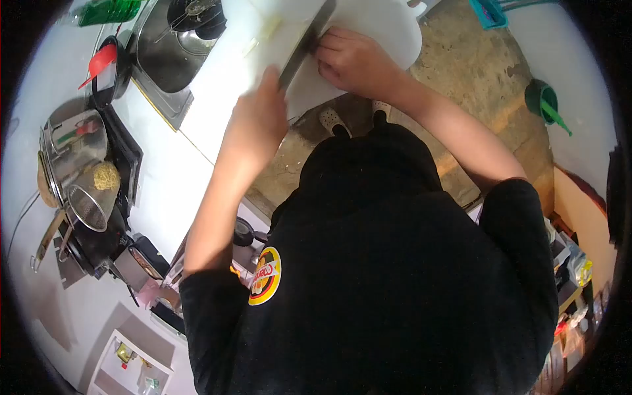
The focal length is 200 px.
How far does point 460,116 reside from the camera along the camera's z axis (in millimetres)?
183

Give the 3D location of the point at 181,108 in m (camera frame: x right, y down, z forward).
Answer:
(-0.265, -0.180, 0.313)

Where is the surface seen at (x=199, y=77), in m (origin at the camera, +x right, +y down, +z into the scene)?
(-0.200, -0.211, 0.267)

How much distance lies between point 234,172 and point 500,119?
56.31 inches

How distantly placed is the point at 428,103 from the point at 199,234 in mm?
327

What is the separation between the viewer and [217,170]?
211mm

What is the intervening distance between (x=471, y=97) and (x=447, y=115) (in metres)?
1.157

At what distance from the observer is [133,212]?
1.765 feet

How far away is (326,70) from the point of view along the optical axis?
225 mm

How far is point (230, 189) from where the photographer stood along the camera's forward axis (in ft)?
0.706

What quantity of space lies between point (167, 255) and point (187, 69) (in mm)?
670

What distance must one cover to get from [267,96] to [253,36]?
0.141 meters

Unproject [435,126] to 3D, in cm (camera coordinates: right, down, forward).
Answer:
(14.4, -8.5, 20.0)

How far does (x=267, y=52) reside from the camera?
0.236 m

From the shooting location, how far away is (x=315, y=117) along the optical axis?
110.4 cm

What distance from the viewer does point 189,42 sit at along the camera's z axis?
0.343 metres

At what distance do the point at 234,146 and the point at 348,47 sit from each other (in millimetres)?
166

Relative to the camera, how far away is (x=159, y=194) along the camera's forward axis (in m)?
0.456
